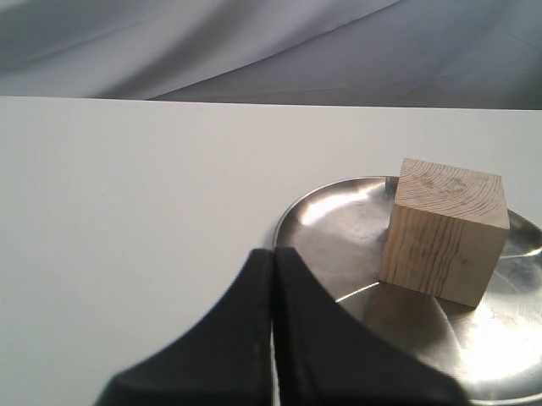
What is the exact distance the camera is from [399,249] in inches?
12.82

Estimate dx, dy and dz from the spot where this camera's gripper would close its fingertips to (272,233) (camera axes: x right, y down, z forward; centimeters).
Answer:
(0.1, 1.5, 27.8)

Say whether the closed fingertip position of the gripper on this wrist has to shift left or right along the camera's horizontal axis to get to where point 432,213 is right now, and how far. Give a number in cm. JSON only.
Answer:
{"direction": "right", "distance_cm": 11.6}

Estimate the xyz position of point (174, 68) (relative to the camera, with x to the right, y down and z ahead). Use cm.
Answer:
(-22.7, -27.9, 100.5)

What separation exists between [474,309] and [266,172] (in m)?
0.25

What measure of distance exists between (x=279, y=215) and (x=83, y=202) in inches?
7.93

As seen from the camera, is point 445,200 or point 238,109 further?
point 238,109

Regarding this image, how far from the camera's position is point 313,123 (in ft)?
1.92

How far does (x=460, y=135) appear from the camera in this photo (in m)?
0.56

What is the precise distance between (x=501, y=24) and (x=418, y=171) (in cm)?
73.6

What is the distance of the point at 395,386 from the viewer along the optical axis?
54 millimetres

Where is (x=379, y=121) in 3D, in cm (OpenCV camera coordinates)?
(15.6, -8.9, 59.0)

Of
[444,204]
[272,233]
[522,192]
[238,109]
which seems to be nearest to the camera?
[444,204]

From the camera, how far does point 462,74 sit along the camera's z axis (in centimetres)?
97.4

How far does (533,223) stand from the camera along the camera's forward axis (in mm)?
397

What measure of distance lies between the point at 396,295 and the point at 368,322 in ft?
0.16

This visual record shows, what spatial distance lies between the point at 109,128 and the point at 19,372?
0.35m

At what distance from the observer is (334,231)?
38.9 cm

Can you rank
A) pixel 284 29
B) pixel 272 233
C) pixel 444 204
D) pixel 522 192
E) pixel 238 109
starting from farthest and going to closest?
pixel 284 29
pixel 238 109
pixel 522 192
pixel 272 233
pixel 444 204

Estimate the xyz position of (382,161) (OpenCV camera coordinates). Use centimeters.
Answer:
(13.8, -2.8, 51.2)

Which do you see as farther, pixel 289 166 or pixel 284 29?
pixel 284 29

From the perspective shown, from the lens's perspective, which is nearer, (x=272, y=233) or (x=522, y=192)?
(x=272, y=233)

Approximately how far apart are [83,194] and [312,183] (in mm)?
247

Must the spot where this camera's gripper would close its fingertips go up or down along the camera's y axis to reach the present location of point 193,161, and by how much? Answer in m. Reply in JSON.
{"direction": "up", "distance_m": 0.059}

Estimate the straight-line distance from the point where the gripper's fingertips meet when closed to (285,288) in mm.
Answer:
28

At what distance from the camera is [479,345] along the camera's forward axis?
0.29m

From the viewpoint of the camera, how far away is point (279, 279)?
3.84 inches
